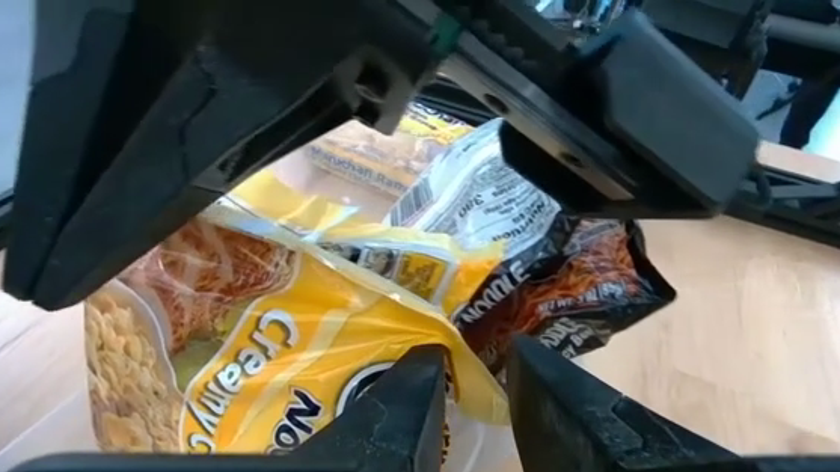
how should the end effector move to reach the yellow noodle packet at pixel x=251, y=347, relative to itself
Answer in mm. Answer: 51 mm to the left, 3 mm up, 1 mm forward
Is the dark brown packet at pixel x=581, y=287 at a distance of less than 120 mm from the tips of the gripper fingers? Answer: Yes
